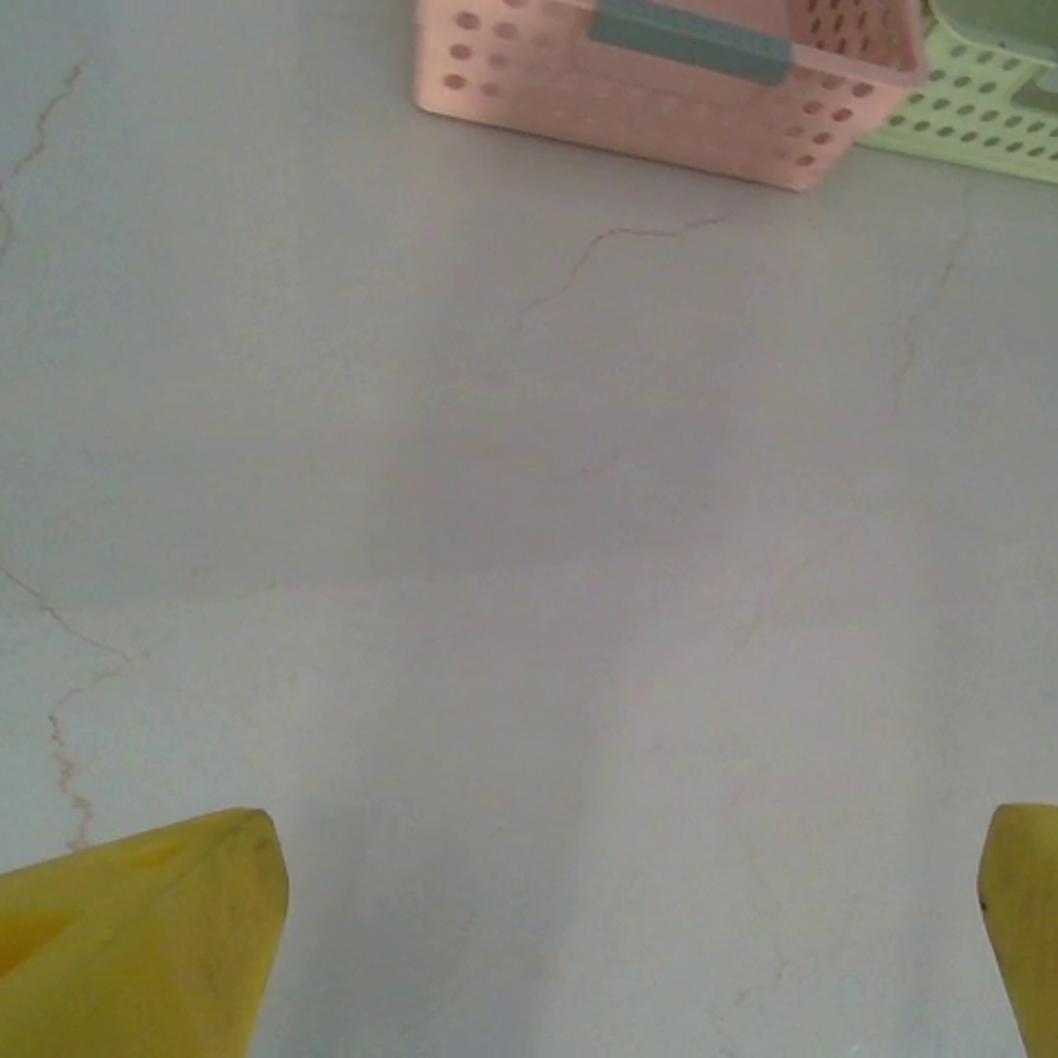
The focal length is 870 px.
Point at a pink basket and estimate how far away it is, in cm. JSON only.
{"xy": [662, 87], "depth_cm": 34.0}
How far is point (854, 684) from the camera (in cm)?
34.4
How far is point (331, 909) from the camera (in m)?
0.262
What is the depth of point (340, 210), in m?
0.342
